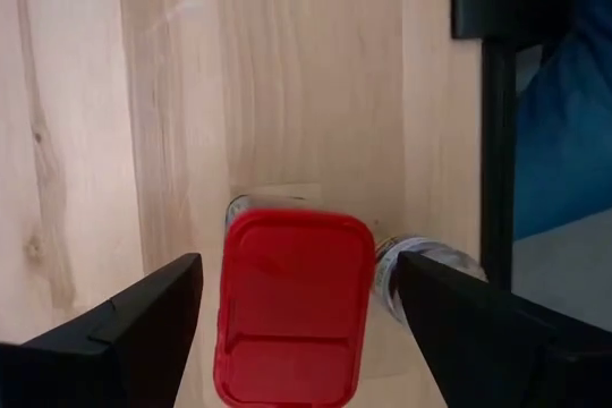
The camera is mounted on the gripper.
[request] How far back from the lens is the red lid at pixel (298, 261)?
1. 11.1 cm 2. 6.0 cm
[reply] 1
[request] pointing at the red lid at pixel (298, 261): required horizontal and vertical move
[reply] Right by 0.1 cm, up by 0.2 cm
